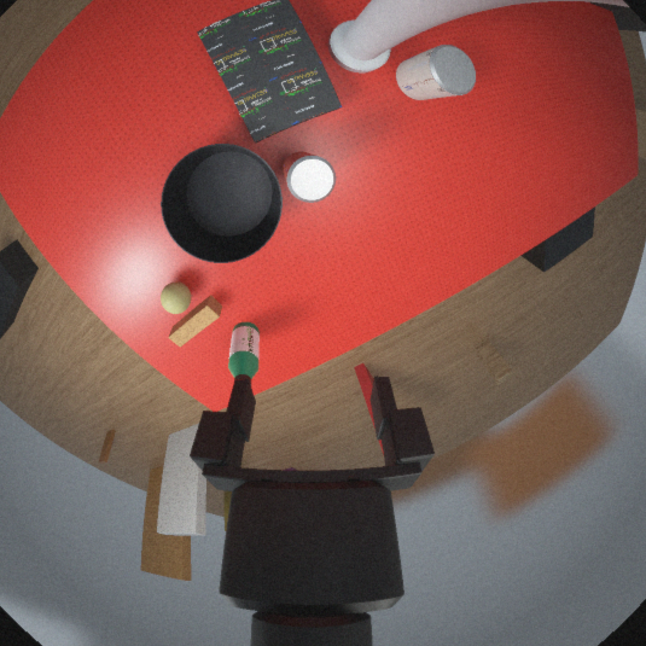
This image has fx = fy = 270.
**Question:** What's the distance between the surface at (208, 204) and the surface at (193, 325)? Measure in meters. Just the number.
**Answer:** 0.217

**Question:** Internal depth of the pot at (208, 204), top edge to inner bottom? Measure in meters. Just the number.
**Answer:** 0.077

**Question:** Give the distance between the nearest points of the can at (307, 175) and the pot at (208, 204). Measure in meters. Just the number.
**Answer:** 0.009

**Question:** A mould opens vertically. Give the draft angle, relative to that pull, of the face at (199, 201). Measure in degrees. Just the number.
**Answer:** 90

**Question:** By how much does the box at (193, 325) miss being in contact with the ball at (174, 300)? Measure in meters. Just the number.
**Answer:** 0.018

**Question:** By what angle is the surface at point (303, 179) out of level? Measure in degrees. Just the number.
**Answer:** 0

